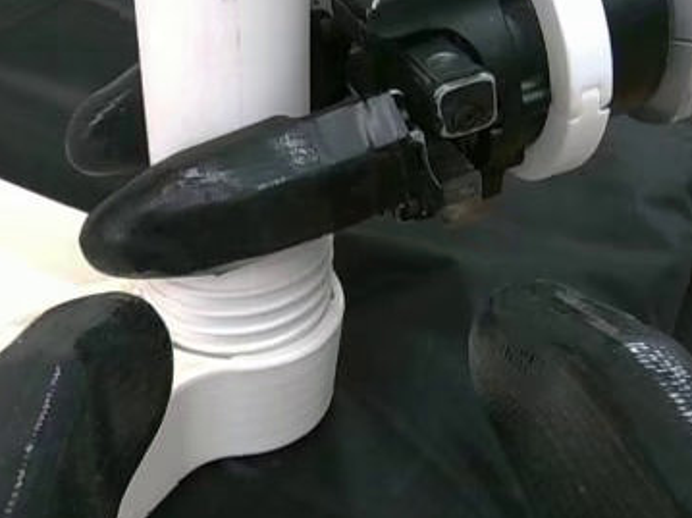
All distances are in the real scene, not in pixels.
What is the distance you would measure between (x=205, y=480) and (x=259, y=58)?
121 mm

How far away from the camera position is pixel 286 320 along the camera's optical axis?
0.646 feet

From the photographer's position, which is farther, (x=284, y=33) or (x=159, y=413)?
(x=284, y=33)

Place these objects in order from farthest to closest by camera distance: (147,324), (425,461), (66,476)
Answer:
(425,461) > (147,324) > (66,476)

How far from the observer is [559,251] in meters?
0.32

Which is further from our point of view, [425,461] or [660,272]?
[660,272]

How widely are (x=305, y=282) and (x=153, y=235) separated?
4.8 cm

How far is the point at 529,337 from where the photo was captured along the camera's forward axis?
88mm

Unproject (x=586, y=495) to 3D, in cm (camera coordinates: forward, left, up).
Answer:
(7.6, -2.2, -2.2)

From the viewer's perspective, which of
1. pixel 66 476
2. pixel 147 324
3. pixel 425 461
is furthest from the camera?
pixel 425 461

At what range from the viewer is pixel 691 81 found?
0.19 m

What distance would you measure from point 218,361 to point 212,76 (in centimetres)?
7.4

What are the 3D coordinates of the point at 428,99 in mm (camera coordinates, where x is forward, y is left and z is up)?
(162, -16, 32)

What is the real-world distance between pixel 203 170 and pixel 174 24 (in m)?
0.03

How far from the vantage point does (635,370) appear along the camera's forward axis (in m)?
0.07

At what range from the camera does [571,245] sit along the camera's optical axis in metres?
0.32

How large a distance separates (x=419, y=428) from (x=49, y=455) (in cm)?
18.8

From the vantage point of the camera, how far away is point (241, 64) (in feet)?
0.53

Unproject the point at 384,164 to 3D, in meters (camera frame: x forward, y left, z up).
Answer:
(0.167, -0.008, 0.019)

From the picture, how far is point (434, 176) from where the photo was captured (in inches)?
6.76

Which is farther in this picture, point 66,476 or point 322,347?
point 322,347

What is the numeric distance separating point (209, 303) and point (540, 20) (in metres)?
0.10

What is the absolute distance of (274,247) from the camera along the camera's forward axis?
0.16m
